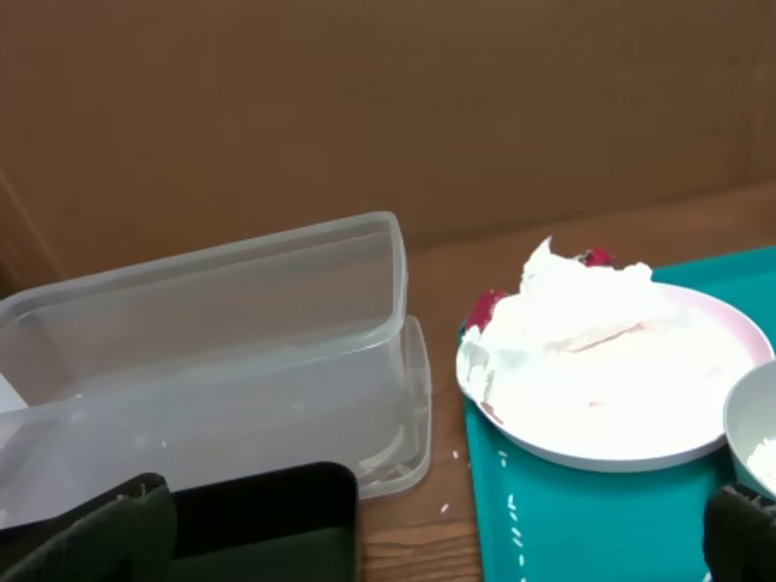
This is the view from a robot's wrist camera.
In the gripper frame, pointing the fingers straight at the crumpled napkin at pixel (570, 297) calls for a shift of 8.7 cm to the right and 8.9 cm down.
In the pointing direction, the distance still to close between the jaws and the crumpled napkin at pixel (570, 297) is 27.6 cm.
